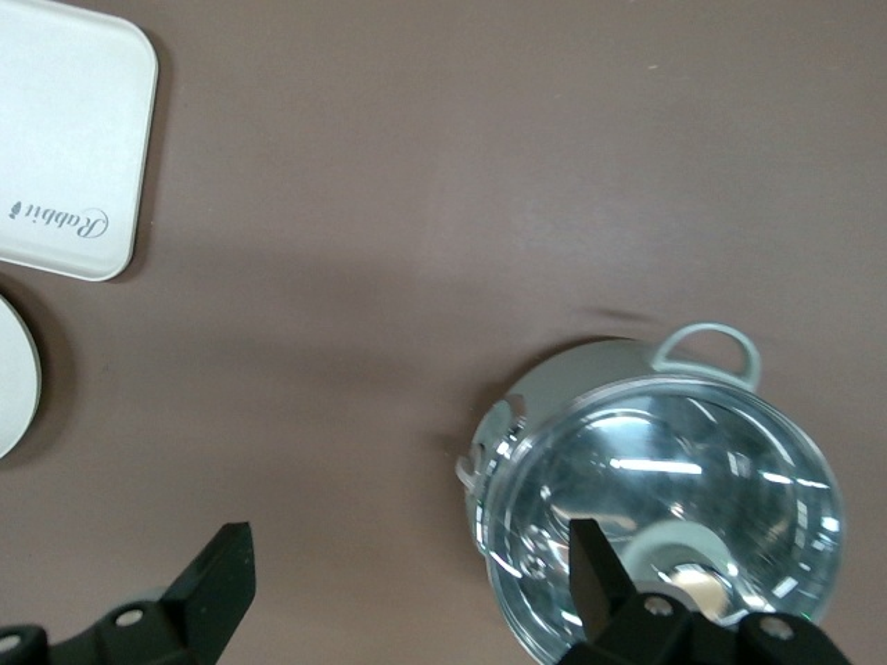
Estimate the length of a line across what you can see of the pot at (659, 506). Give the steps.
Physical size: about 24.1 cm
Edges: (470, 525), (825, 460)
Size in pixels = sqrt((825 - 470)^2 + (525 - 460)^2) = 361 px
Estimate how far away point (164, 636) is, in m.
0.098
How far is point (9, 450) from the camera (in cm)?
47.9
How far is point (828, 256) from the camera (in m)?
0.459
